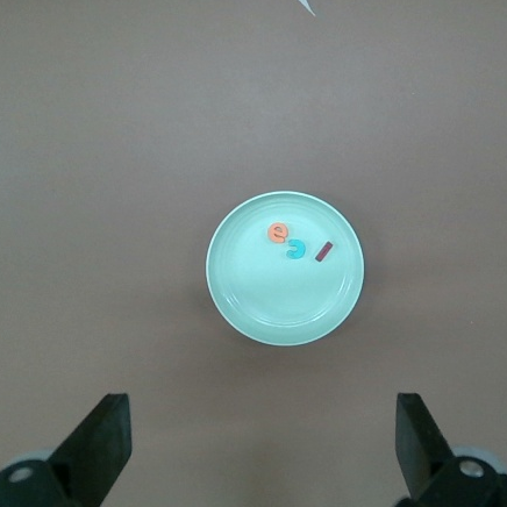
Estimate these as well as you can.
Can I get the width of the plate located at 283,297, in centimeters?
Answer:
approximately 19.6 centimeters
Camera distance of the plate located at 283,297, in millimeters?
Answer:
approximately 587 millimeters
